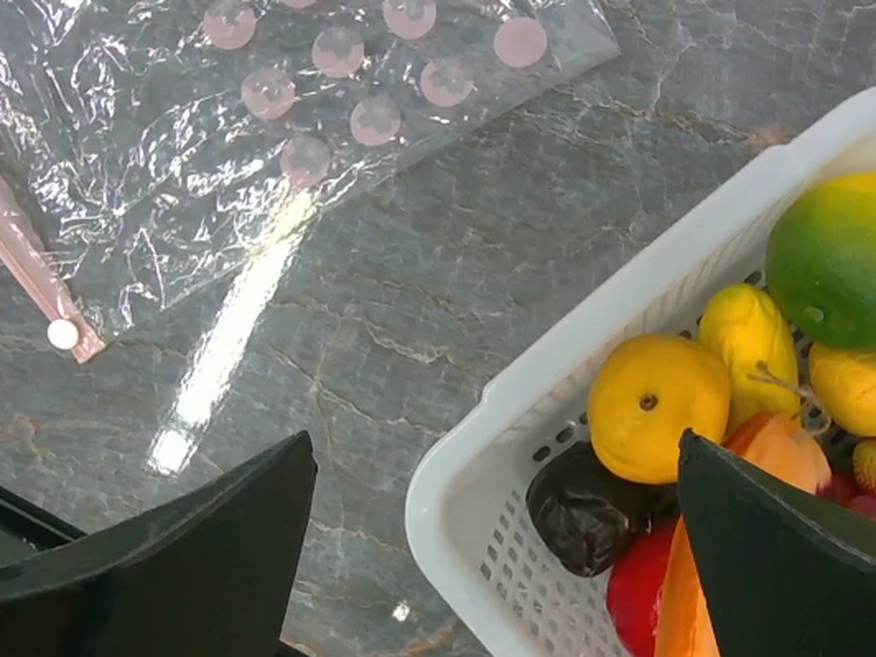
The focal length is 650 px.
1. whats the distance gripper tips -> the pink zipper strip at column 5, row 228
33.3 centimeters.
